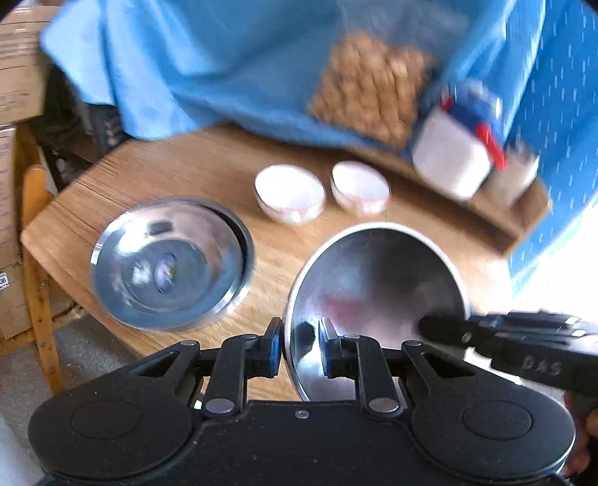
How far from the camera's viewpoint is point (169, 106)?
0.41m

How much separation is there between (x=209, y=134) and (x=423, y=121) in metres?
0.36

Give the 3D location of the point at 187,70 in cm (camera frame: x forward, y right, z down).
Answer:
(37.6, -20.1, -32.7)

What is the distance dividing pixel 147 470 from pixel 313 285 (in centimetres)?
12.1

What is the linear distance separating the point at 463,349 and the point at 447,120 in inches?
11.33

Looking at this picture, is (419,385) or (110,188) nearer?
(419,385)

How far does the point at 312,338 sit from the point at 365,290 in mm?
44

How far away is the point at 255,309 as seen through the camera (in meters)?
0.27

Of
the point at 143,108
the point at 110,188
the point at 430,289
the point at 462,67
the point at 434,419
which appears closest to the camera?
the point at 434,419

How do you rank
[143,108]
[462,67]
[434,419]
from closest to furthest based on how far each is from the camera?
[434,419], [462,67], [143,108]

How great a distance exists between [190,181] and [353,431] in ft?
1.26

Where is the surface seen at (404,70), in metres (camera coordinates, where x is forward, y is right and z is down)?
(0.292, 0.136, -0.249)

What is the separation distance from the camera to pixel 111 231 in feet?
0.81

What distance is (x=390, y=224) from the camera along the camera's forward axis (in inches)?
6.19

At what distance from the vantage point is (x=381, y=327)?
0.17 meters

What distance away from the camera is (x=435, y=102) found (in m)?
0.32

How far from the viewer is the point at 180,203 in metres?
0.29

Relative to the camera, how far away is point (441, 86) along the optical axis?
0.958ft

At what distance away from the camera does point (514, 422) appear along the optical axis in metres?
0.04

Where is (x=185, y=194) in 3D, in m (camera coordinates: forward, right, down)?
(0.348, -0.158, -0.086)

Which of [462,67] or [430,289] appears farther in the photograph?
[462,67]

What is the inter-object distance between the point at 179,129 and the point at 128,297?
34.7 centimetres

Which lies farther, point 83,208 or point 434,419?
point 83,208
